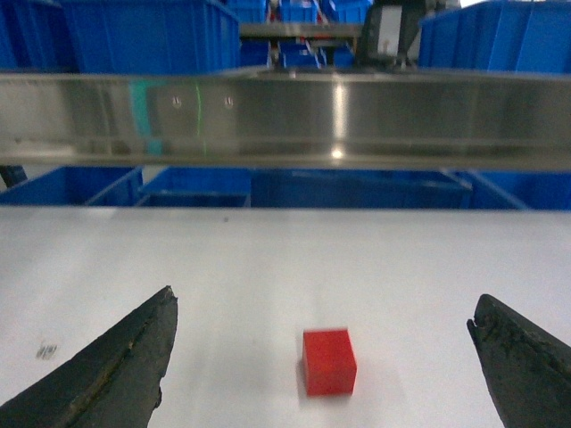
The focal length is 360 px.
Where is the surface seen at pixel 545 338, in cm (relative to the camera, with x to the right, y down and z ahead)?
(5.7, 2.6, 8.0)

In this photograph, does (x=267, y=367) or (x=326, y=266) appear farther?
(x=326, y=266)

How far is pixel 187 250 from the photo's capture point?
42.0 cm

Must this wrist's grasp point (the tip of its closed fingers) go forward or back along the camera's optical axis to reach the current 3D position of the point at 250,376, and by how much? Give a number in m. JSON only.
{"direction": "forward", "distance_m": 0.181}

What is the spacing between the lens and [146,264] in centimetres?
39.9

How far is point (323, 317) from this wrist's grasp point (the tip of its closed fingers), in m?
0.245

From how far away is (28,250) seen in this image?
0.421 metres

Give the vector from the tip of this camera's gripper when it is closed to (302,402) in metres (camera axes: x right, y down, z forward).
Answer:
(-0.002, 0.109, 0.163)

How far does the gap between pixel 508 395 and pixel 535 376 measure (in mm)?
12

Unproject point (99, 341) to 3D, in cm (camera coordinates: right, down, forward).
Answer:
(-4.1, 2.5, 7.6)

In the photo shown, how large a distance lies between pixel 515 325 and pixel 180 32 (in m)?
0.890

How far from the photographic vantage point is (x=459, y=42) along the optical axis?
0.901 meters

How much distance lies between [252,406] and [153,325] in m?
0.211

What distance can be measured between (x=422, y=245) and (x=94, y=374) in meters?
0.418

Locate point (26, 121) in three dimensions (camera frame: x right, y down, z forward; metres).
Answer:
(-0.306, -0.118, 0.406)

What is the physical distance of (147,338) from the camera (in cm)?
8.0

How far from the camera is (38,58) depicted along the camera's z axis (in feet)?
2.653

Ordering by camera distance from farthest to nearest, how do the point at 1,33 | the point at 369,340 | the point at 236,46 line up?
the point at 236,46 → the point at 1,33 → the point at 369,340

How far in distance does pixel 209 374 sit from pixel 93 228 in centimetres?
28.1

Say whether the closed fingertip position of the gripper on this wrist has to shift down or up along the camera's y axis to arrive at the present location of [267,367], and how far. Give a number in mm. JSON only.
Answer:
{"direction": "down", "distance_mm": 94}

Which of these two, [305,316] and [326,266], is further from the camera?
[326,266]

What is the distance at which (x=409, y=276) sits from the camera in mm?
387

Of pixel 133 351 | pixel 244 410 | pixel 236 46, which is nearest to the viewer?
pixel 133 351

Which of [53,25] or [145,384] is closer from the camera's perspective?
[145,384]

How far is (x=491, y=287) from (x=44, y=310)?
448 millimetres

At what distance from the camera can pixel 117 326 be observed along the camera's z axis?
81mm

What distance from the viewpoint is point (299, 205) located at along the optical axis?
0.767 metres
